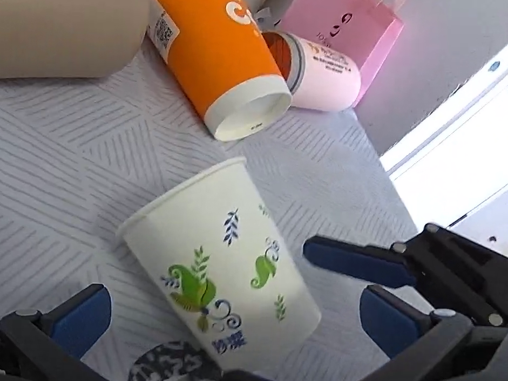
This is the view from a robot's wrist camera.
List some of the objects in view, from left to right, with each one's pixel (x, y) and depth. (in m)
- white floral paper cup: [211, 244], 0.147 m
- pink cylindrical container: [318, 77], 0.314 m

